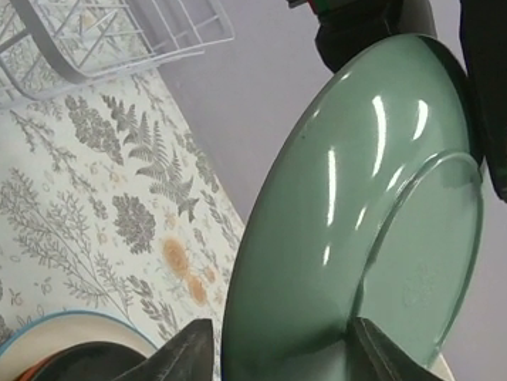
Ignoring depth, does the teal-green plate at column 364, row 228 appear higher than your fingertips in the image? Yes.
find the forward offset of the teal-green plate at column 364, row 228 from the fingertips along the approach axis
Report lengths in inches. 0.8 in.
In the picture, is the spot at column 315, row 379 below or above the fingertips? Below.
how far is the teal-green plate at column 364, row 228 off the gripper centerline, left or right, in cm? 2.2 cm right.
